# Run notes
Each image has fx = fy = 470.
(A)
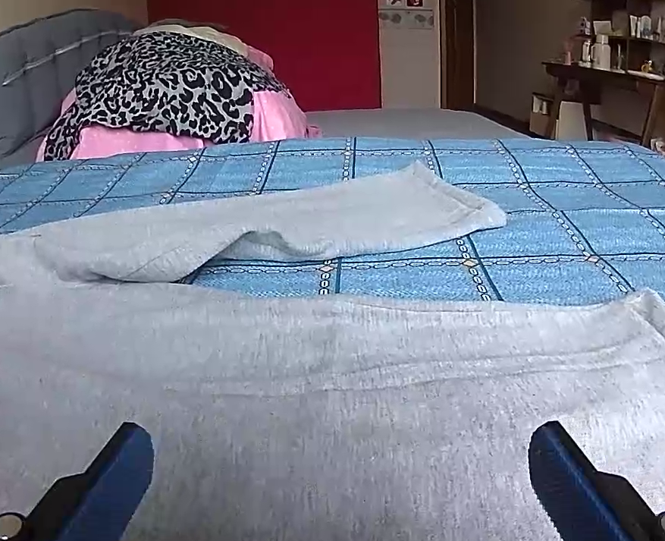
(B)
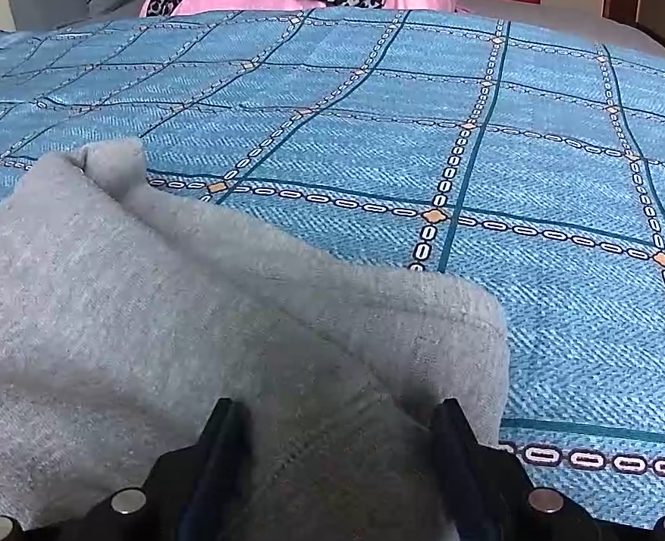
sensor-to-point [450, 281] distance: 154 millimetres
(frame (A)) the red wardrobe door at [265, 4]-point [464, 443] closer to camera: Point [464, 443]
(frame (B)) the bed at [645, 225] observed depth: 224 millimetres
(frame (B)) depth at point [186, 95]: 423 millimetres
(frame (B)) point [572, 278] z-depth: 196 millimetres
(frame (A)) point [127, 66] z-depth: 1261 millimetres
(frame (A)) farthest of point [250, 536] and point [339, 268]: Point [339, 268]
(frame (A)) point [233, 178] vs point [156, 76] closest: Point [233, 178]
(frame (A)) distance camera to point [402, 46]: 3616 millimetres
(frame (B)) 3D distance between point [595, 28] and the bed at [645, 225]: 2016 millimetres
